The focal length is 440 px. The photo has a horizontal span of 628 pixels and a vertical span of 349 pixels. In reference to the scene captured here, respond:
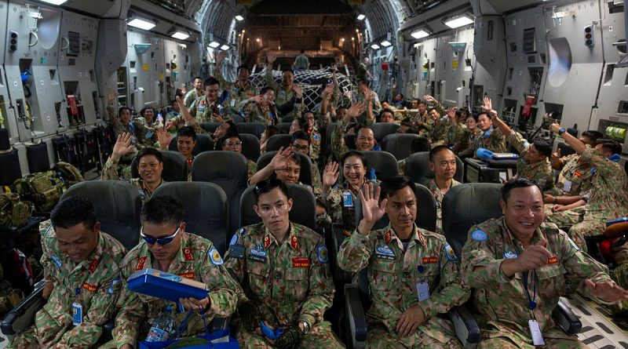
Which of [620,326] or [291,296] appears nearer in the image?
[291,296]

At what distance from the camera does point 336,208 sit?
174 inches

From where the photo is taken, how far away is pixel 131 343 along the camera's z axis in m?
2.55

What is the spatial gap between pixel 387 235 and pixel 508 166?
402 centimetres

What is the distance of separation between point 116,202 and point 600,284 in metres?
3.32

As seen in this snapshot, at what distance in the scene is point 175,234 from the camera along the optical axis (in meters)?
2.65

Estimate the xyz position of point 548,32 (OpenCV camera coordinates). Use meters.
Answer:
(4.08, -2.48, 7.68)

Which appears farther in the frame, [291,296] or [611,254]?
[611,254]

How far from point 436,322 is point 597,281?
0.98m

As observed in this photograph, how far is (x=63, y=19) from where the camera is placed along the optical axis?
796 centimetres

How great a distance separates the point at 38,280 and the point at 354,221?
3.34 metres

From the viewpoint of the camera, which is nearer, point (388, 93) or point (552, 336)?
point (552, 336)

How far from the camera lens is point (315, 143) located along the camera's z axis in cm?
714

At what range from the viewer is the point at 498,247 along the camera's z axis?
285cm

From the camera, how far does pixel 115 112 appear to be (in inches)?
397

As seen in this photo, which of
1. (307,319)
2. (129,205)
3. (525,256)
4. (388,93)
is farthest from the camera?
(388,93)

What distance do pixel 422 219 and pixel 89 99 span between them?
8.19 metres

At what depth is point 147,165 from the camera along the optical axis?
166 inches

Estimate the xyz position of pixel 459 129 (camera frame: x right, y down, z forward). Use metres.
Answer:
(2.85, -0.88, 8.64)

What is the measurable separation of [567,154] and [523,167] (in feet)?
5.40

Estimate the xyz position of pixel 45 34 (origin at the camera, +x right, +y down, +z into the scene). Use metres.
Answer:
(-4.73, -2.48, 7.79)

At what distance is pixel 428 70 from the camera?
45.9ft

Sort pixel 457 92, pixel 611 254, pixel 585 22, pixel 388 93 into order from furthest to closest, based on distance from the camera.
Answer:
pixel 388 93 → pixel 457 92 → pixel 585 22 → pixel 611 254
